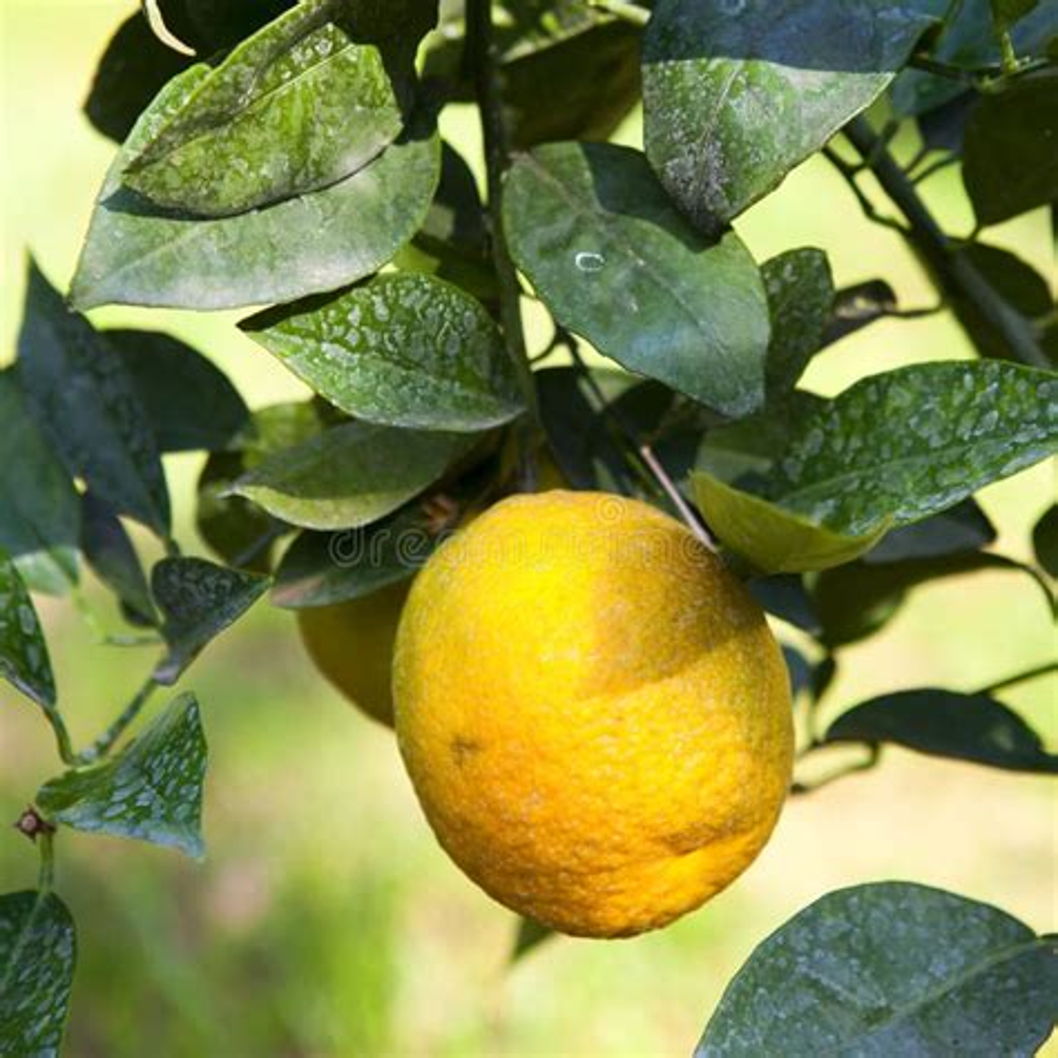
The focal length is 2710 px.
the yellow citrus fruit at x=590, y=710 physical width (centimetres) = 7
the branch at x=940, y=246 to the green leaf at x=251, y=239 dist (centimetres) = 18
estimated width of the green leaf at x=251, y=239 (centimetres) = 4
